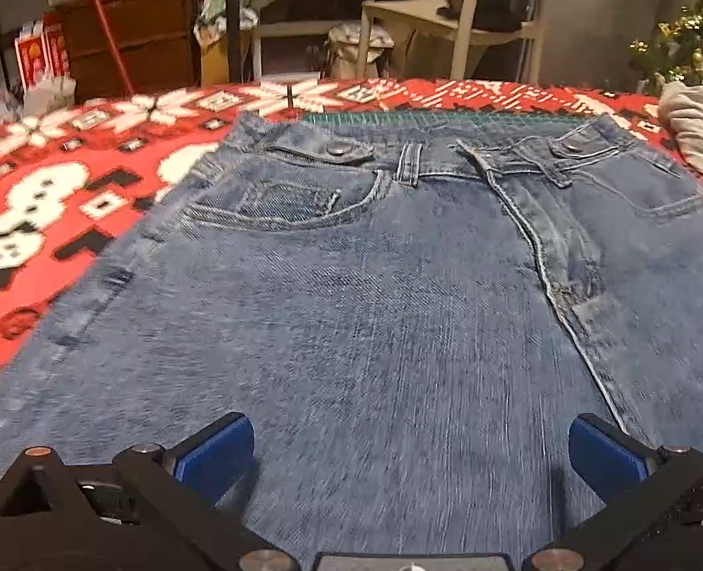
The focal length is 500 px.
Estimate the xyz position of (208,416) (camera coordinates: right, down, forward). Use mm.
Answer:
(-55, 48, 177)

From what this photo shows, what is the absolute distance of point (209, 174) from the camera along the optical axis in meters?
0.299

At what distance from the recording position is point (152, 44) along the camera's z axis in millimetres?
1419

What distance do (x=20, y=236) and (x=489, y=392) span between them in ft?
0.966

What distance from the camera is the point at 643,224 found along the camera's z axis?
0.891 ft

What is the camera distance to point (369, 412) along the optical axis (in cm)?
17.9

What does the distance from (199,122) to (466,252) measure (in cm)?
26.2

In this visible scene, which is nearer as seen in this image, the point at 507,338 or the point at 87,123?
the point at 507,338

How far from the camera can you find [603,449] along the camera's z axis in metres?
0.110

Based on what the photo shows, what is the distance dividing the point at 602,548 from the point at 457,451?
0.112 metres

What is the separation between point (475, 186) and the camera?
0.290 m

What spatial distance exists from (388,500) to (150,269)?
6.37 inches

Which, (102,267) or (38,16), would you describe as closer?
(102,267)

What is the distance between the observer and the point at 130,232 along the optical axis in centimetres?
26.0

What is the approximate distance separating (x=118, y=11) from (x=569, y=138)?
5.156 ft

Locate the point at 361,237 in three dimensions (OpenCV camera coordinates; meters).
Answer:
(0.005, -0.024, 0.251)

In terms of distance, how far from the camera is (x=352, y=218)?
0.266m

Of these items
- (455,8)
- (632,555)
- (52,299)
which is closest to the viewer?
(632,555)

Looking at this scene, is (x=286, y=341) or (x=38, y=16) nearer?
(x=286, y=341)

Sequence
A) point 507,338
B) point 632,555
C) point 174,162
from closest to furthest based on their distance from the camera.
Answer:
point 632,555 → point 507,338 → point 174,162

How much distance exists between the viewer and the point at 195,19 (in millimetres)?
1440

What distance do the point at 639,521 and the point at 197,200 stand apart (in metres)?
0.268

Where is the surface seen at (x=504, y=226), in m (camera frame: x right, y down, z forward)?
(0.082, -0.033, 0.258)
